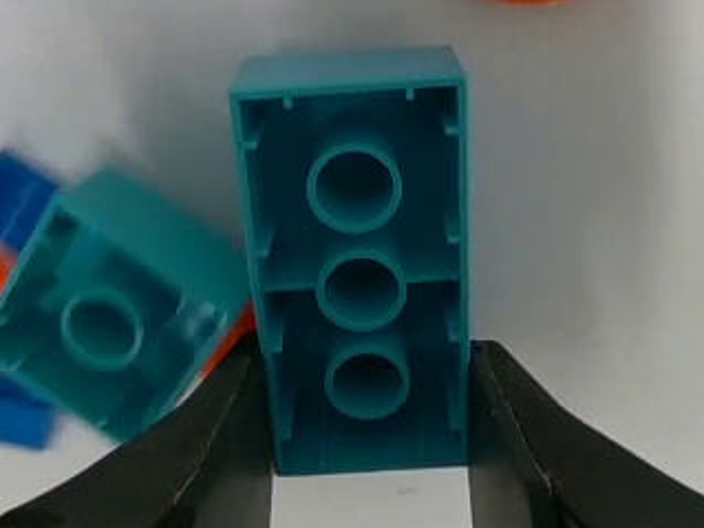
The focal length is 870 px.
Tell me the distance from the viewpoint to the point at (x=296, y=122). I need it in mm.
roughly 124 mm
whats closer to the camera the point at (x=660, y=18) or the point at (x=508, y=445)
the point at (x=508, y=445)
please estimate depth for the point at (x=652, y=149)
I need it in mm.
roughly 141 mm
